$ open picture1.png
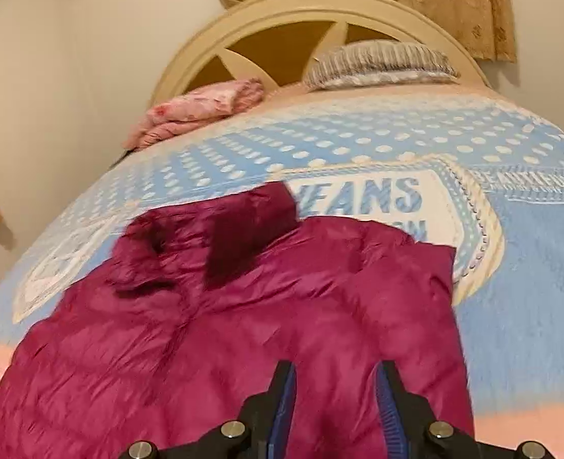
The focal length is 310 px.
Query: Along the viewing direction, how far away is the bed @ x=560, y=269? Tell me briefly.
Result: Roughly 8.0 inches from the viewpoint.
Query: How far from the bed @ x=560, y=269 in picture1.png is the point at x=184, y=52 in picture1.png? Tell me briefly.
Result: I'd say 75.5 inches.
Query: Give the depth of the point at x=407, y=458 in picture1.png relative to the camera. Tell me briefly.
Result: Around 2.2 inches.
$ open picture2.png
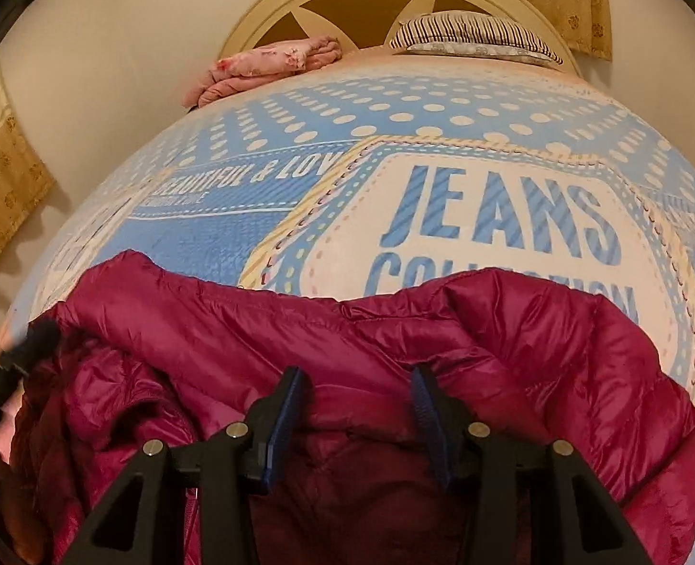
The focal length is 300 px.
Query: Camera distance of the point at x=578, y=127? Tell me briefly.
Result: It's roughly 10.8 inches from the lens.
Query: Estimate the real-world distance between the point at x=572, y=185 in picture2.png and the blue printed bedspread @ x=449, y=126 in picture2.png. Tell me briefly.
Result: I get 6.2 inches.
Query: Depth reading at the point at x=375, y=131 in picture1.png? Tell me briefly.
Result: Estimated at 23.5 inches.
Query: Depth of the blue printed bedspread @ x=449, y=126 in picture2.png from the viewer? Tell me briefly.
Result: Roughly 11.3 inches.
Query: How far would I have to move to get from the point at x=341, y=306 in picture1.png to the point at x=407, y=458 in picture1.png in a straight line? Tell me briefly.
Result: They're about 5.9 inches apart.
